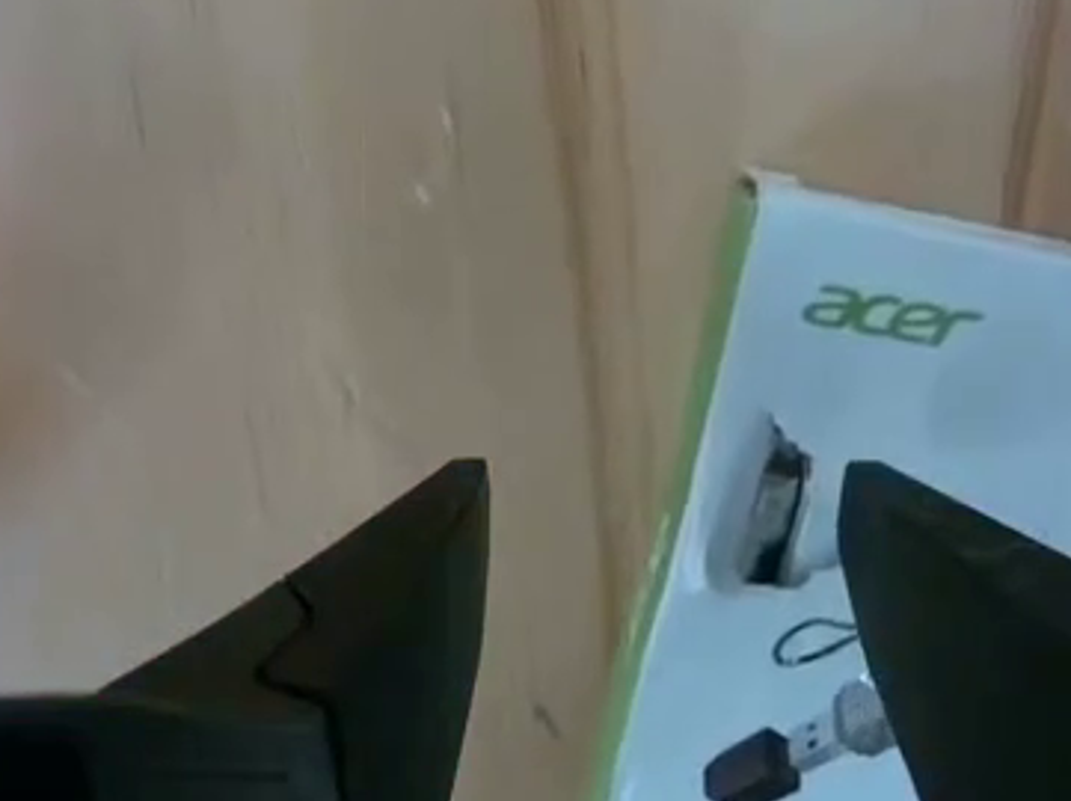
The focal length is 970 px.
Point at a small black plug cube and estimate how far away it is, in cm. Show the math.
Pixel: (755, 775)
Opposite edges: (708, 792), (787, 757)
Size in pixels = sqrt((787 - 708)^2 + (792 - 757)^2) = 86 px
Real size ≈ 1.5 cm
Distance = focal length * real size / size in pixels = 970 * 1.5 / 86 = 16.9 cm
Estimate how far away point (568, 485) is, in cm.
16.1
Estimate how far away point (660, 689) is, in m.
0.158
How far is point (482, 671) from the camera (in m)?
0.172
